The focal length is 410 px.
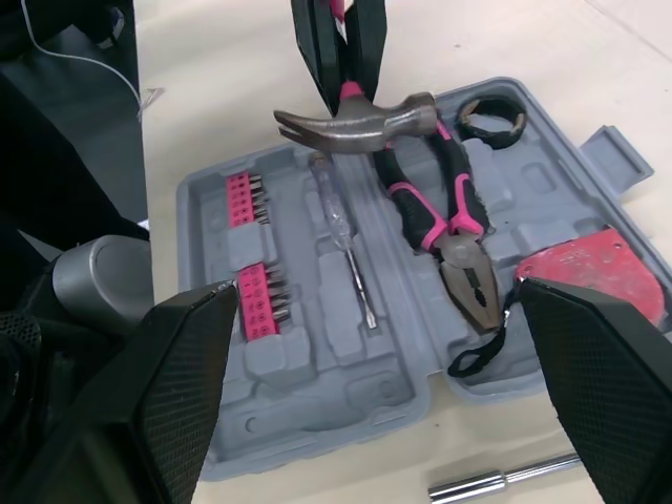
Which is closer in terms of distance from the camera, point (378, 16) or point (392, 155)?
point (378, 16)

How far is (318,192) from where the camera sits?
273 mm

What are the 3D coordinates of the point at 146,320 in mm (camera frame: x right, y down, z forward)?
(-33, 11, 70)

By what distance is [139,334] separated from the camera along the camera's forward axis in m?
0.067

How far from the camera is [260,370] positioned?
21.2 cm

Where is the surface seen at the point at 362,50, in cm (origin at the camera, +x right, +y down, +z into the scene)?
(1.2, -9.5, 19.1)

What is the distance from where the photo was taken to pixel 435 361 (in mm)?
198

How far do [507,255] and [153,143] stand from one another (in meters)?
0.291

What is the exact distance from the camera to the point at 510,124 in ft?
0.883

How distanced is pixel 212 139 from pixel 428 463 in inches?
11.04

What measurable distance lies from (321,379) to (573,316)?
155mm

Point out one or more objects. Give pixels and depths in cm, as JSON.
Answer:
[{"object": "thin screwdriver", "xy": [342, 236], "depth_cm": 24.5}]

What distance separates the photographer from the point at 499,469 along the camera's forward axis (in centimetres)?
19.0

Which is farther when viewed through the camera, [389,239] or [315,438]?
[389,239]

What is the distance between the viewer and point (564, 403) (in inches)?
3.27

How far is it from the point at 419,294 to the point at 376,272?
2.7 cm

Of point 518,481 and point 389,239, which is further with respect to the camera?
point 389,239

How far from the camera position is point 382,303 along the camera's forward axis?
0.724 feet
